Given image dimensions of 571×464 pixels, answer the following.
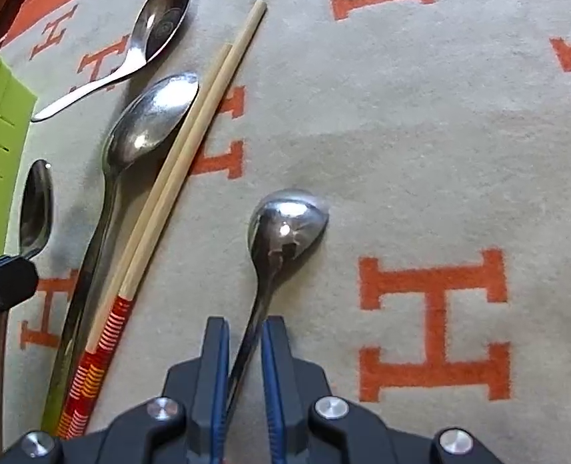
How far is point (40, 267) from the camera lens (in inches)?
7.36

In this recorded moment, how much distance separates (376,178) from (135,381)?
0.385 feet

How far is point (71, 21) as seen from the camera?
0.268 m

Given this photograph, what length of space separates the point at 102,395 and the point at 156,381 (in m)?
0.031

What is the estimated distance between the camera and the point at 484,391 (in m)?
0.100

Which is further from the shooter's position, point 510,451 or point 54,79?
point 54,79

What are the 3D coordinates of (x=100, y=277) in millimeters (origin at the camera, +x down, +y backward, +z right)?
(20, -166, -81)

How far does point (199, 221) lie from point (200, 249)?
12 mm

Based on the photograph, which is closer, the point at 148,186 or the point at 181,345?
the point at 181,345

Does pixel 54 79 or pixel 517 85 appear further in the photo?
pixel 54 79

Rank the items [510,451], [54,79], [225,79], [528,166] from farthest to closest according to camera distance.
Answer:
[54,79]
[225,79]
[528,166]
[510,451]

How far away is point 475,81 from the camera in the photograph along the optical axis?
128 mm

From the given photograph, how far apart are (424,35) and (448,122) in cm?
4.2

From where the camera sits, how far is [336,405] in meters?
0.082

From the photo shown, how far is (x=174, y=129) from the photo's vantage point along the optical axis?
170mm

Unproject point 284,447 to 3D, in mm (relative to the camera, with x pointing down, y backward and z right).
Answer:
(43, -74, 1)

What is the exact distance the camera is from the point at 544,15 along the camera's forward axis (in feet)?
0.402

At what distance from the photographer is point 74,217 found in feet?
0.612

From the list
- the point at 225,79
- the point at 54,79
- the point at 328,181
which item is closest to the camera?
the point at 328,181

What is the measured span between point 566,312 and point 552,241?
2.2cm

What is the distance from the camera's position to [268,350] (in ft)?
0.351

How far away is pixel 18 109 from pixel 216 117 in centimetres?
17.2

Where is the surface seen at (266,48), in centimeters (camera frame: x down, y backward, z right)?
(-8.2, -16.9, -0.7)
